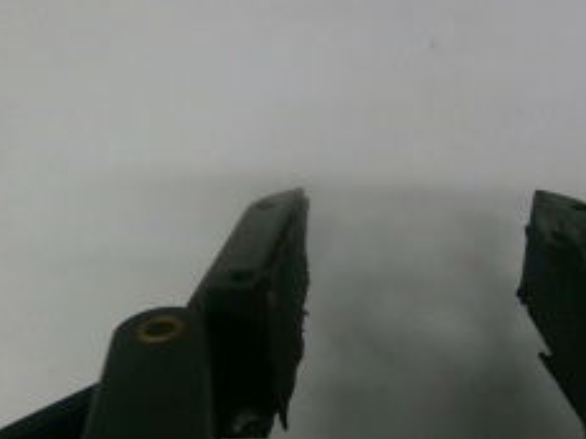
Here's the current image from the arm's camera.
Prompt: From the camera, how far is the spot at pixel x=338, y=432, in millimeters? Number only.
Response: 112

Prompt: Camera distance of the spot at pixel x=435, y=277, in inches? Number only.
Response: 4.9

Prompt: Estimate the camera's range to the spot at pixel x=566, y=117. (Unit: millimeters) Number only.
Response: 140

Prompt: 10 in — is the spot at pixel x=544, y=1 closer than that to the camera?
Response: Yes

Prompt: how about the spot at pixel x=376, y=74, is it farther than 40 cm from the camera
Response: No

